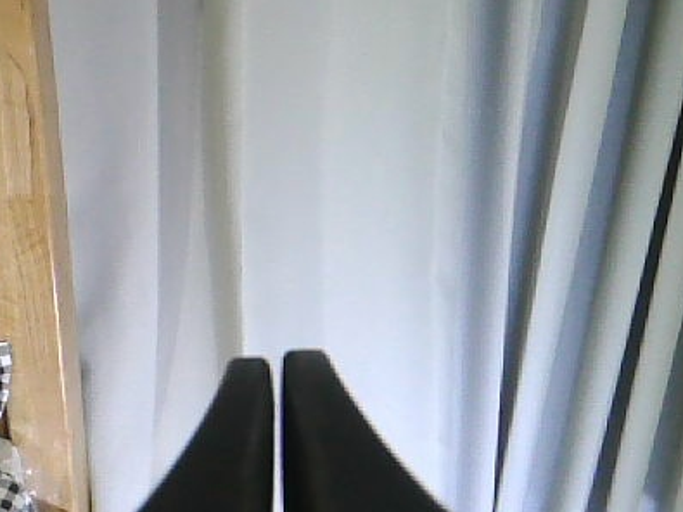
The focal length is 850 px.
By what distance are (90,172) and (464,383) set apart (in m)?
0.512

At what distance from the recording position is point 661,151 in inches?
38.38

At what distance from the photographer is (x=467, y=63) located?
85.4 centimetres

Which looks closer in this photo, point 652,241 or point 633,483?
point 652,241

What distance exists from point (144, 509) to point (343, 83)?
780mm

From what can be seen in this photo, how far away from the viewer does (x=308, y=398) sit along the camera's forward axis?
0.108 metres

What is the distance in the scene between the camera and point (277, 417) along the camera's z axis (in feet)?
0.330

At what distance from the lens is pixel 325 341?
91.4 centimetres

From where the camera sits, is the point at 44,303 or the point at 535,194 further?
the point at 535,194

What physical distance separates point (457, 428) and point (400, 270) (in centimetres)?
29.1

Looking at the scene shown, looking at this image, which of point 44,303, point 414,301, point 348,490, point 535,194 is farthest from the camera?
point 535,194

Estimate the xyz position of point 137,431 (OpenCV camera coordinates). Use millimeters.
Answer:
(-241, 208, 1017)

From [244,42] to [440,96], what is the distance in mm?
201

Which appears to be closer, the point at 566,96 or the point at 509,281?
the point at 566,96

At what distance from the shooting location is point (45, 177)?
0.719 metres

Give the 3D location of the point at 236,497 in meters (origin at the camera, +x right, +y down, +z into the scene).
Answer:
(-0.010, 0.024, 0.086)

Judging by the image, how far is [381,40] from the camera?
82.1cm

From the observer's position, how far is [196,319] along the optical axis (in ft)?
3.190

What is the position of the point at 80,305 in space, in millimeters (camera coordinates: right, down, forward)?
(-288, 55, 935)

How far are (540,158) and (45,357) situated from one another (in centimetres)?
57.3

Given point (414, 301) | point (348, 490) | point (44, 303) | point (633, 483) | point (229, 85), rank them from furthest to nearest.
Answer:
point (633, 483), point (414, 301), point (229, 85), point (44, 303), point (348, 490)

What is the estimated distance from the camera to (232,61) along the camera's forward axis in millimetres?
809

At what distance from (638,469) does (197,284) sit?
0.619m
